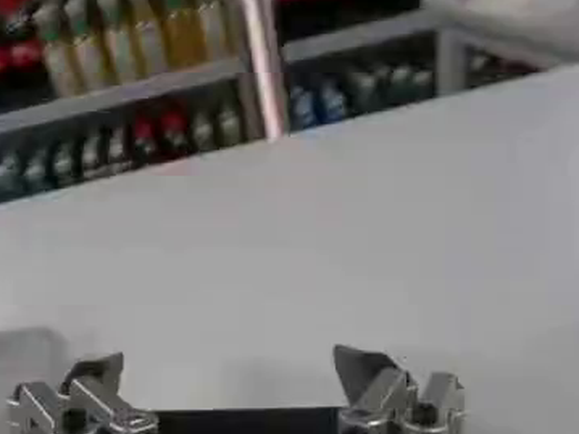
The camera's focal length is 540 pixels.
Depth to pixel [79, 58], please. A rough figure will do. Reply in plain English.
Estimated at 119 cm.

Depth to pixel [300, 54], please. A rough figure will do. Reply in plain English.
Estimated at 126 cm.

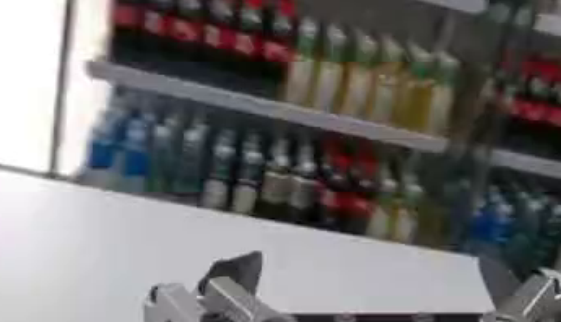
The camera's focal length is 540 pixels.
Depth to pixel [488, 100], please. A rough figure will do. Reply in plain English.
Estimated at 120 cm.

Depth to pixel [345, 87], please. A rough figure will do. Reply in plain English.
Estimated at 132 cm.

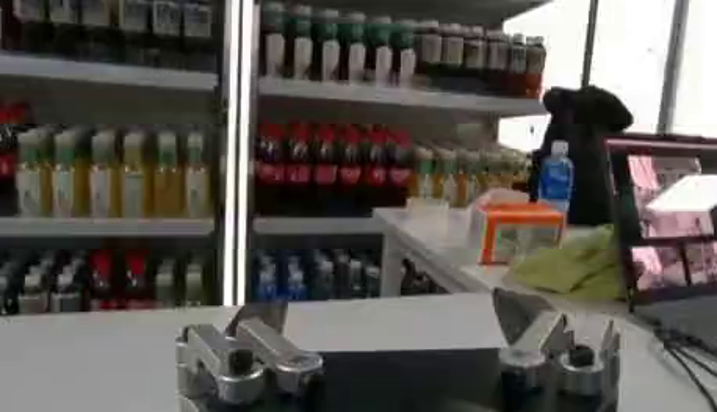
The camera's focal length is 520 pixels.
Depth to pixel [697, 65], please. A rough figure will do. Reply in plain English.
Estimated at 242 cm.

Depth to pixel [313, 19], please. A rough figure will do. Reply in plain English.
Estimated at 136 cm.

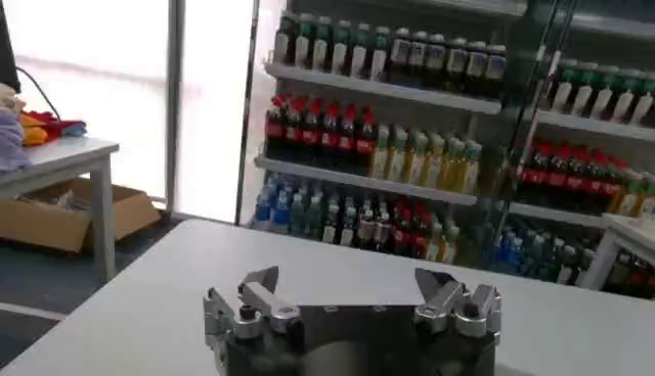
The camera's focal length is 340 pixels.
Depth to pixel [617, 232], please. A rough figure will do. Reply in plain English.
Estimated at 112 cm.

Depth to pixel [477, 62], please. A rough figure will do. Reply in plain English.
Estimated at 124 cm.

